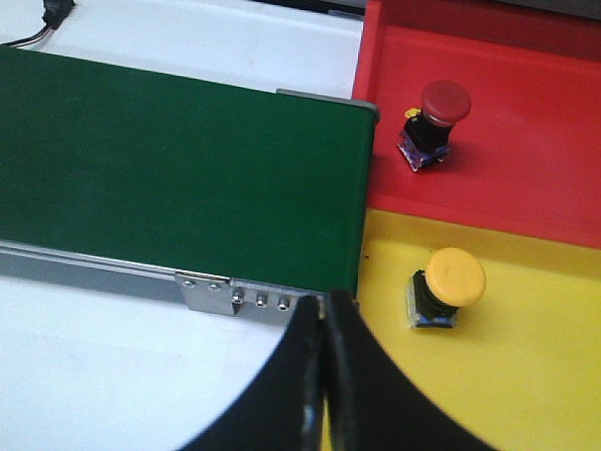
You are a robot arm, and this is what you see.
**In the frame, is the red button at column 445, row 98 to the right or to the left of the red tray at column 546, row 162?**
Left.

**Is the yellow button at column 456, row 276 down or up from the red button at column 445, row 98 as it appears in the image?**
Down.

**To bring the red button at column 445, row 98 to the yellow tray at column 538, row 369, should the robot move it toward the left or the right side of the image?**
Right.

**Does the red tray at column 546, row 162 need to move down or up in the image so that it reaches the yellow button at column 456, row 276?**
Down.

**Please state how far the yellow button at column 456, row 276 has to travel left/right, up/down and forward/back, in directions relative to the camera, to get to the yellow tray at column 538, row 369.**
Right: 71 mm, down: 73 mm and forward: 46 mm.

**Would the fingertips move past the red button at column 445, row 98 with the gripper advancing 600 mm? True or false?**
True.

